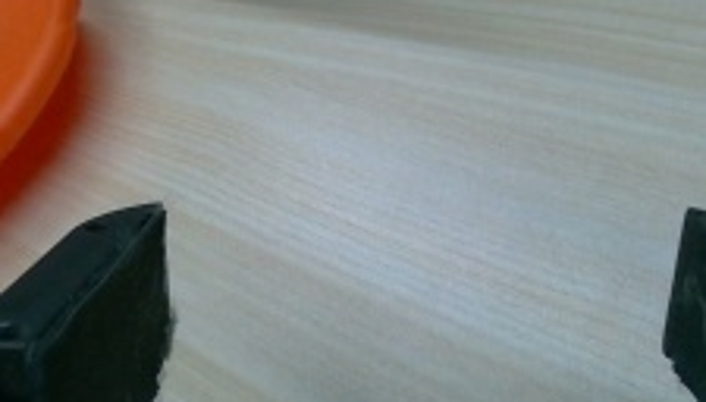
**I'm trying to tell which is farther from the camera, the spot at <23, 372> or the spot at <177, 274>.**
The spot at <177, 274>.

**The spot at <177, 36> to the spot at <541, 102>, how far (inches)?**
4.8 inches.

**What's the distance between the spot at <211, 340> and the spot at <497, 51> (inches)?**
4.0 inches.

**How far apart are the spot at <236, 215> and the spot at <177, 274> in real space, point to point (inches)?**
0.8 inches.

**Please tell me the depth of the spot at <236, 215> as seen from the camera. (in inches)**
6.7 inches.

**What's the depth to the spot at <211, 340> (inches)?**
6.0 inches.

**Given 9 inches, is the spot at <497, 51> nearer the camera than that? Write 1 for yes and 0 for no.**
1

